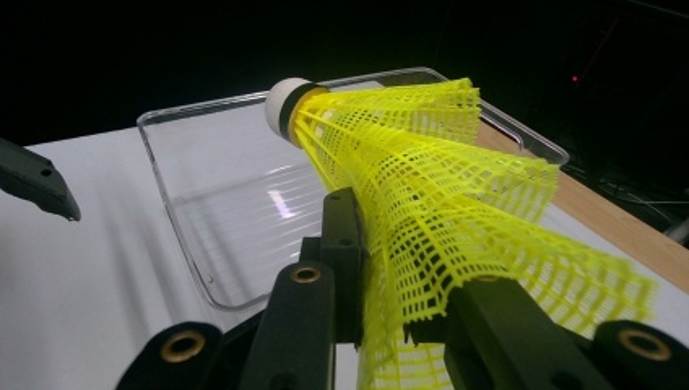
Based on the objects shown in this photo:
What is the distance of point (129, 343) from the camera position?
19.4 centimetres

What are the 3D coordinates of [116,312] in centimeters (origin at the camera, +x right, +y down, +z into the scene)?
(-13.3, 6.8, 20.5)

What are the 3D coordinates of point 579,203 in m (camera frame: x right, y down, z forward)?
(0.247, 0.008, 0.366)

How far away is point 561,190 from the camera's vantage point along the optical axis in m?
0.379

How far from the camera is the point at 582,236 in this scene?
30.6 centimetres

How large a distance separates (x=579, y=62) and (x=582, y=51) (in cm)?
5.1

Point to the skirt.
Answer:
[439, 202]

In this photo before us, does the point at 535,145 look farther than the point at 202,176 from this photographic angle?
No

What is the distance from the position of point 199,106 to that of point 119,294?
12.8 cm

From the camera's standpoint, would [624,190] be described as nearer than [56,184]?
No

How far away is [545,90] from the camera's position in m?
1.331

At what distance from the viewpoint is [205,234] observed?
25.2cm

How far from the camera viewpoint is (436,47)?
1330mm

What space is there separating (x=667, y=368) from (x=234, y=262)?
0.736ft

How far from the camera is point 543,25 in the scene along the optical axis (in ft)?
3.872

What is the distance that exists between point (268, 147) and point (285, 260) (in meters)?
0.128

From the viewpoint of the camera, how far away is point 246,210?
27.5cm

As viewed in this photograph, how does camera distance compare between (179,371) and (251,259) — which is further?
(251,259)
